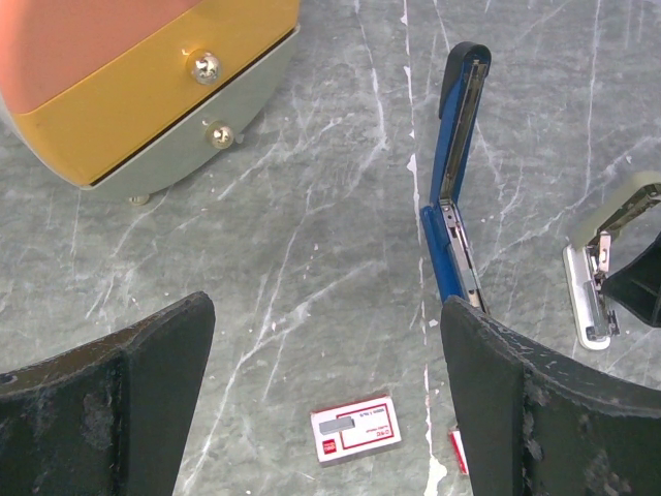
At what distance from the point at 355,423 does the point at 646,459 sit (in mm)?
329

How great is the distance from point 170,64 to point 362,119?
227 mm

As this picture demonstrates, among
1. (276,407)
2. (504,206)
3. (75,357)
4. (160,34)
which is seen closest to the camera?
(75,357)

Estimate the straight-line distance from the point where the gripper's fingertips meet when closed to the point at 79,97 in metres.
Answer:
0.20

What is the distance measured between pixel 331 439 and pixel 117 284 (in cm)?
22.2

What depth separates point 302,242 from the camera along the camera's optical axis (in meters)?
0.42

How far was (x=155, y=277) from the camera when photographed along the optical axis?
1.287 ft

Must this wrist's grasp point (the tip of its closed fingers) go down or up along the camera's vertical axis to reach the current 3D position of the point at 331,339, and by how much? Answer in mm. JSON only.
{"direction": "down", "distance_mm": 62}

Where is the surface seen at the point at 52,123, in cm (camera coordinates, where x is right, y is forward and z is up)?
(-15.5, 25.1, 6.9)

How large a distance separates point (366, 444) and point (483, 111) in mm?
372

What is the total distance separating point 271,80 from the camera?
399 millimetres

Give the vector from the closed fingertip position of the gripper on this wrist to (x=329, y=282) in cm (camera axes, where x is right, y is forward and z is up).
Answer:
(0.1, 26.1, -1.3)

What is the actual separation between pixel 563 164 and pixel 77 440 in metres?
0.53

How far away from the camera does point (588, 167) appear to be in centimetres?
49.0

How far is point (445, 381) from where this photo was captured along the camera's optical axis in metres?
0.39

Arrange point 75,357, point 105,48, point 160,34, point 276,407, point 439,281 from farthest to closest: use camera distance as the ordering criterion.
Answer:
point 439,281 > point 276,407 > point 160,34 > point 105,48 > point 75,357

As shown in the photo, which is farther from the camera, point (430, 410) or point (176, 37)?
point (430, 410)

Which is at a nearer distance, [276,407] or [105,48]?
[105,48]

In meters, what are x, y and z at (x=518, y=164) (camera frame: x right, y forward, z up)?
(0.206, 0.479, 0.091)

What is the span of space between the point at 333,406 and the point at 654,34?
2.073 ft

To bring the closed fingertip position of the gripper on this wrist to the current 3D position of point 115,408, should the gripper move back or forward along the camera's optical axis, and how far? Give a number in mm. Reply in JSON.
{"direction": "back", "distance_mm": 63}

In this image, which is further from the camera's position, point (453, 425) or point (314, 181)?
point (314, 181)

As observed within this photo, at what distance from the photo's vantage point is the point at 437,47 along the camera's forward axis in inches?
20.41

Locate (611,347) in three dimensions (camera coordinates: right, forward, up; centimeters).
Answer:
(27.6, 42.4, -9.8)

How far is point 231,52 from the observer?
1.078 ft

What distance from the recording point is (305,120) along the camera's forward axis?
463mm

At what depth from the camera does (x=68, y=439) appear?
0.07 m
